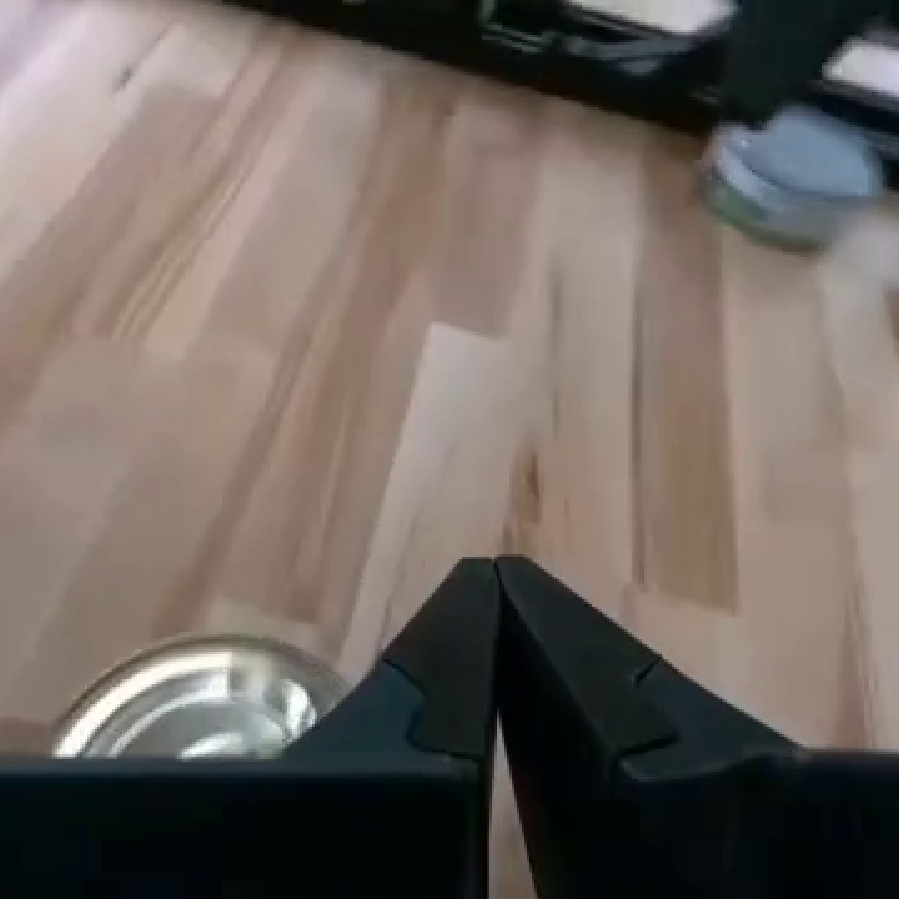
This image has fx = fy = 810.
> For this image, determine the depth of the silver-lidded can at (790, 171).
40.4 cm.
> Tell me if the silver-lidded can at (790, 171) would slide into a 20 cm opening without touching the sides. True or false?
True.
